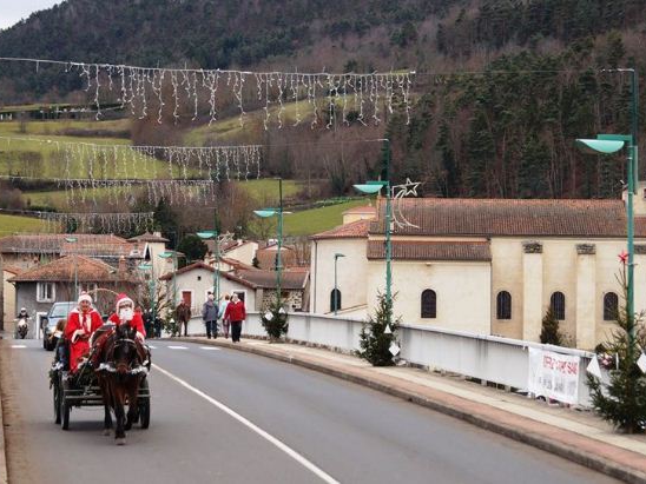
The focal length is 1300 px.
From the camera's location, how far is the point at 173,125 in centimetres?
6161

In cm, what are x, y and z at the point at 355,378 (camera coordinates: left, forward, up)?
(-74, 2967, -312)

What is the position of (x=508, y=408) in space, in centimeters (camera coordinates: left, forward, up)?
(-325, 2285, -291)

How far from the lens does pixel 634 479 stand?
15121 millimetres

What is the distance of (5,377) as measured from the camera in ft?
97.3

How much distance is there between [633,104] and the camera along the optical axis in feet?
75.5

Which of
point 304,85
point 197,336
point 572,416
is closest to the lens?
point 572,416

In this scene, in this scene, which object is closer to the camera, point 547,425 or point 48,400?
point 547,425

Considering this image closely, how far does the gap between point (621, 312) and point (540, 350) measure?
3.36 m

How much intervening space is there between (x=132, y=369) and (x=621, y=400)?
722 cm

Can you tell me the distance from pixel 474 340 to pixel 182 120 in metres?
42.9

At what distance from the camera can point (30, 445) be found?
57.3 ft

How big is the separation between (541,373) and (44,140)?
2038 inches

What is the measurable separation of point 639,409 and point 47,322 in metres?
27.8

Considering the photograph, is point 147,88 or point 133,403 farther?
point 147,88

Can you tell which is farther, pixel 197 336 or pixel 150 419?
pixel 197 336

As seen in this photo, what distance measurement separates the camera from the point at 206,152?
67920 mm

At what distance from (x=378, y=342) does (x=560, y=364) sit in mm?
10610

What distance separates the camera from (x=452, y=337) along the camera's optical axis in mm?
29592

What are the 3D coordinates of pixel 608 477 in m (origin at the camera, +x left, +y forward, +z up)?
(-3.44, 15.78, -2.84)

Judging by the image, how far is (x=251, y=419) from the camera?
21.0m

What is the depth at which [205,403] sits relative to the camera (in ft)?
77.8

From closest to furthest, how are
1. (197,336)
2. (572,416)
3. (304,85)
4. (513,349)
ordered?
(572,416), (513,349), (304,85), (197,336)
